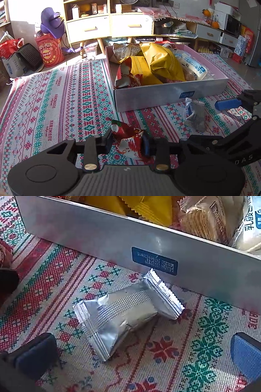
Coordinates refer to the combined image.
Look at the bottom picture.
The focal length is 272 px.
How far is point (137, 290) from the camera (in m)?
0.157
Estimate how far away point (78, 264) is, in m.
0.201
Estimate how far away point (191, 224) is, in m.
0.165
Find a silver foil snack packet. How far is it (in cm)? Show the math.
Position in the image: (125, 312)
Opposite edges: (86, 335), (166, 286)
Span in the image = √((166 − 86)² + (335 − 286)²) = 94 px
True span ≈ 5.5 cm
Distance from the camera = focal length × true span / span in the image = 272 × 5.5 / 94 = 15.9 cm
